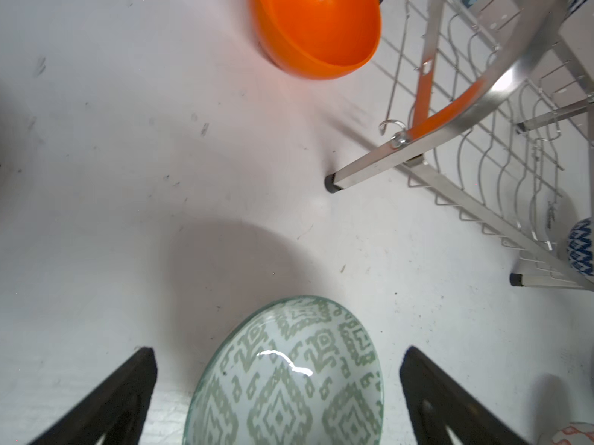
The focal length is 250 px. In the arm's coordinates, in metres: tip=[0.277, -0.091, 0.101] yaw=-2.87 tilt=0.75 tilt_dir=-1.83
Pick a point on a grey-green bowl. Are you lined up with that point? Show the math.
Grey-green bowl: pixel (284, 384)
Going straight down, the gripper lands at: (216, 313)
Gap right in the picture ≈ 0.051 m
Gap up in the picture ≈ -0.051 m
Picture right, in the arm's axes = (cos(yaw), sin(yaw)) = (cos(-2.87), sin(-2.87)) = (-0.963, -0.268)
Picture up, in the arm's axes = (-sin(yaw), cos(yaw)) = (0.268, -0.963)
Move = gap right × picture right + gap up × picture up = 0.051 × (-0.963, -0.268) + (-0.051) × (0.268, -0.963) = (-0.063, 0.035) m
Goal = tip + move = (0.277, -0.091) + (-0.063, 0.035) = (0.214, -0.056) m
Distance to move = √((-0.063)² + 0.035²) = 0.072 m
Lined up (within 0.02 m)? 0.072 ≥ 0.02, so no
